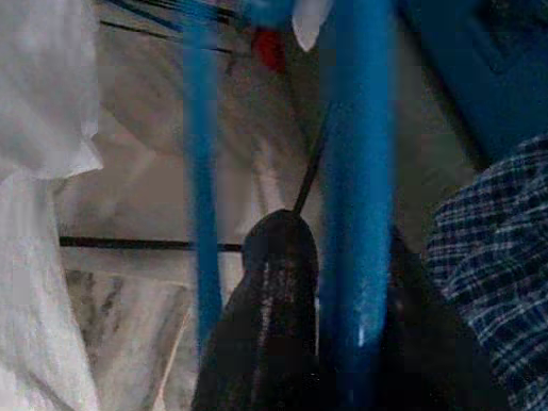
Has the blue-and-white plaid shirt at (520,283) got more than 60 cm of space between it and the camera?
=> no
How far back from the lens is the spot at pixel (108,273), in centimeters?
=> 73.4 cm
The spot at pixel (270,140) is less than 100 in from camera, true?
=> yes
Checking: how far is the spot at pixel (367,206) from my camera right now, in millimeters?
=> 63 mm
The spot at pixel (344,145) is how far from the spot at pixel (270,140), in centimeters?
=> 95.9 cm
